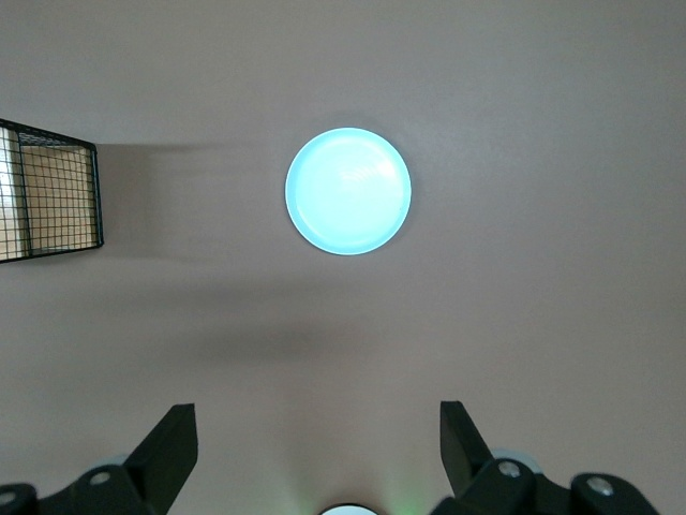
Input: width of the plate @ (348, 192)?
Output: I'd put it at 18.7 centimeters.
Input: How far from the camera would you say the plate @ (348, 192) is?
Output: 62.5 centimeters, roughly.
